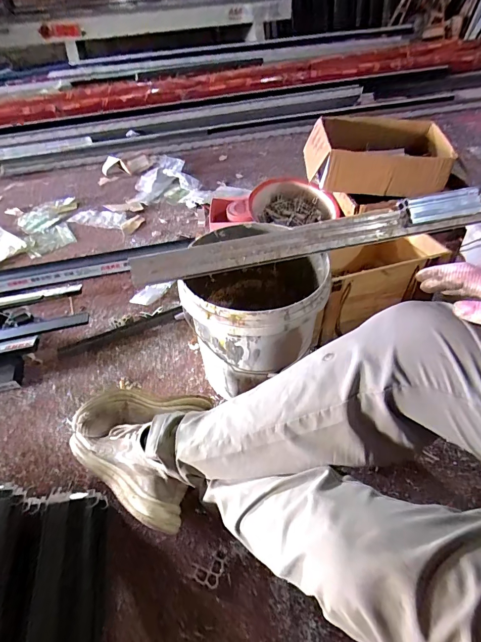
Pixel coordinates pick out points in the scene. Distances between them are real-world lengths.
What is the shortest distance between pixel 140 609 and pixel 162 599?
36 millimetres

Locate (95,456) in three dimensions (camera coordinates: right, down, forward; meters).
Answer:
(-0.256, 0.238, 0.631)

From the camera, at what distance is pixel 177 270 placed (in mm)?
649

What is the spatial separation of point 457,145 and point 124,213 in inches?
73.90

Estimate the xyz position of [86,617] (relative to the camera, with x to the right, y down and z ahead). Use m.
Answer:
(-0.231, 0.445, 0.538)

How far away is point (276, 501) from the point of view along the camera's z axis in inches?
17.33

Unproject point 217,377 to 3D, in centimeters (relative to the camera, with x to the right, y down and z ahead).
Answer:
(-5.8, 13.9, 88.3)

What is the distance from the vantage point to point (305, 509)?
39.0 cm

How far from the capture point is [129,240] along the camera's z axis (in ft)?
4.760

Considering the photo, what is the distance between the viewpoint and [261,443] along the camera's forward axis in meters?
0.490

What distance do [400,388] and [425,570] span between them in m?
0.177

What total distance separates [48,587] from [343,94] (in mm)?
2889

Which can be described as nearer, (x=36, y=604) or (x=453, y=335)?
(x=453, y=335)

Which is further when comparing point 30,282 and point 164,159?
point 164,159

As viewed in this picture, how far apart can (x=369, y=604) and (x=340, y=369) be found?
23.9 cm

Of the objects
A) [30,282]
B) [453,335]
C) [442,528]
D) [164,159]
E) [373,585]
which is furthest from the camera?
[164,159]

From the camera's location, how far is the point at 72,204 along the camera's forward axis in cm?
176.9

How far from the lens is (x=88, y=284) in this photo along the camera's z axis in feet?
3.984

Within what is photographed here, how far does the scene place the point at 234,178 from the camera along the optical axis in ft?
6.225

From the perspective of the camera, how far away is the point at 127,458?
23.73 inches

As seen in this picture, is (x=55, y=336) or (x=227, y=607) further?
(x=55, y=336)

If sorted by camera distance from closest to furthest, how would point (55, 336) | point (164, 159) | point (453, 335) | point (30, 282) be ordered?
point (453, 335), point (55, 336), point (30, 282), point (164, 159)

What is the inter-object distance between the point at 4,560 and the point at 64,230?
1.313 m
